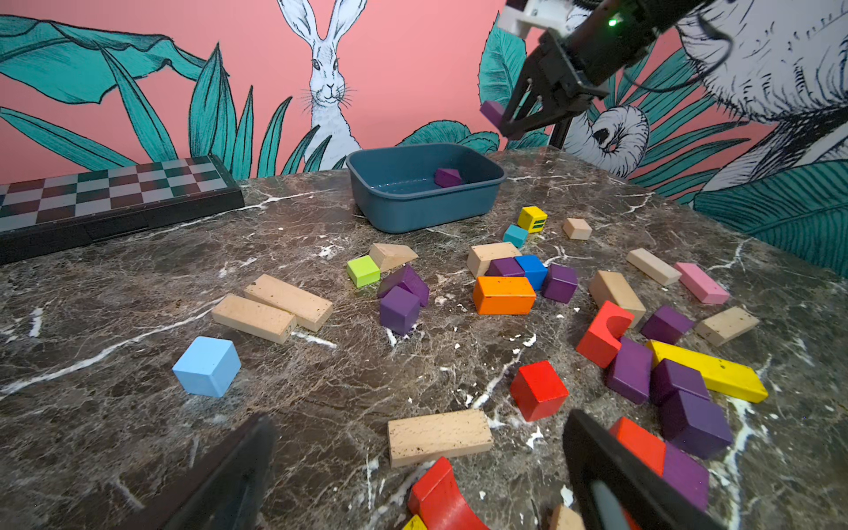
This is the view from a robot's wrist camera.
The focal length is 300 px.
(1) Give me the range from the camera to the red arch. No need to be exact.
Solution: The camera sees the red arch at a depth of 11 inches.
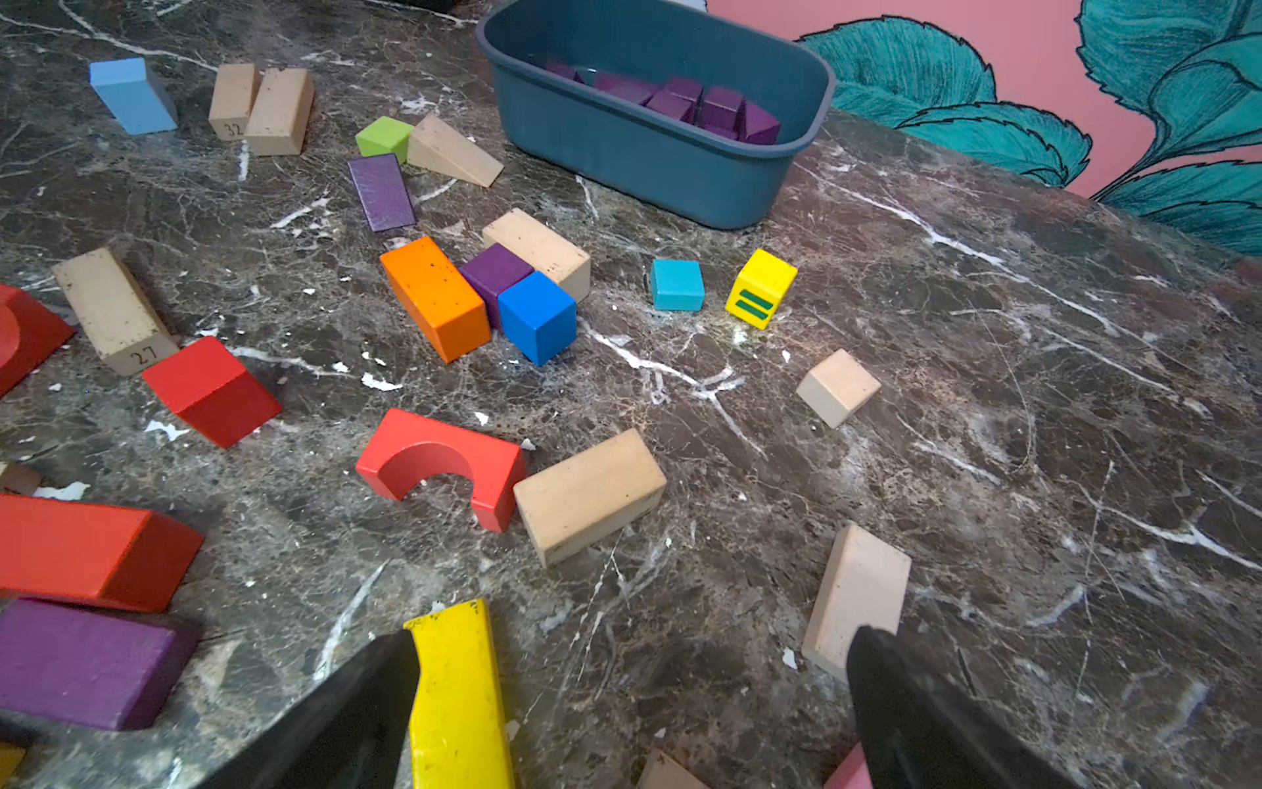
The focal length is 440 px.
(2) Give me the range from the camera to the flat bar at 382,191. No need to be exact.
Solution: The camera sees the flat bar at 382,191 at a depth of 11 inches.
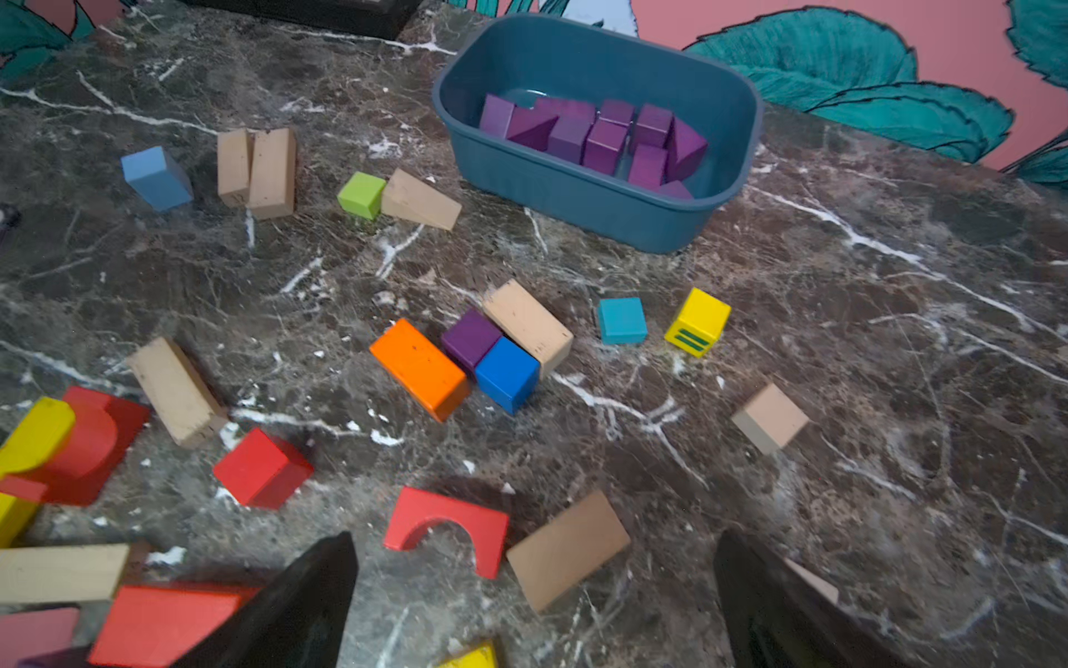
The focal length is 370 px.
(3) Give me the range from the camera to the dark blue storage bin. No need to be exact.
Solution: The camera sees the dark blue storage bin at a depth of 11 inches.
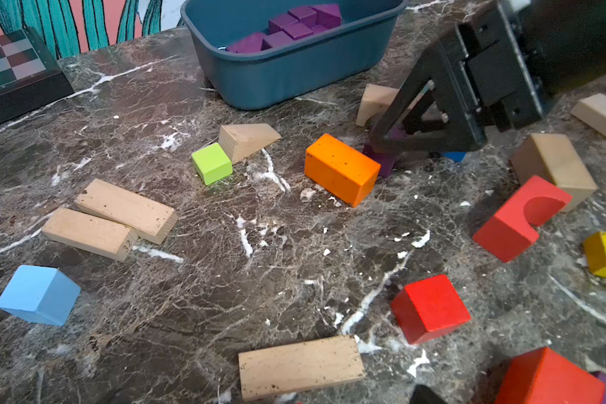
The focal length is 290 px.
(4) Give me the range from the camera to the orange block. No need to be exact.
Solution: The camera sees the orange block at a depth of 9 inches.
